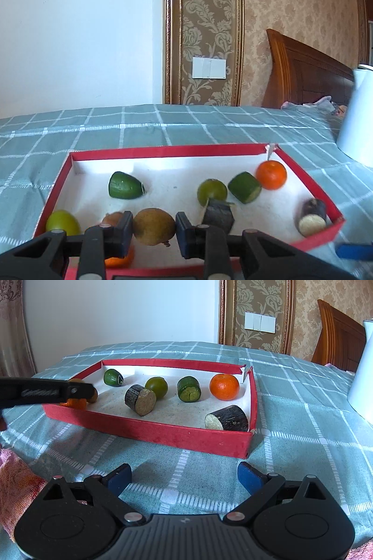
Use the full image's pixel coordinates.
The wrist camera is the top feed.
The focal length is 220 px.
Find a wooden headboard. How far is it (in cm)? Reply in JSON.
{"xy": [306, 73], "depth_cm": 103.3}
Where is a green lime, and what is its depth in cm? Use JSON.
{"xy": [62, 223], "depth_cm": 17.8}
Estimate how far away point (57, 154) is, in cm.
36.3
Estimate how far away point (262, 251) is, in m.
0.07
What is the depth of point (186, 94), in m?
0.87
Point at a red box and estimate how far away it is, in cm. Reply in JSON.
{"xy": [167, 150], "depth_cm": 31.0}
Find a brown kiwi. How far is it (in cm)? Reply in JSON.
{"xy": [154, 226], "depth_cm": 13.4}
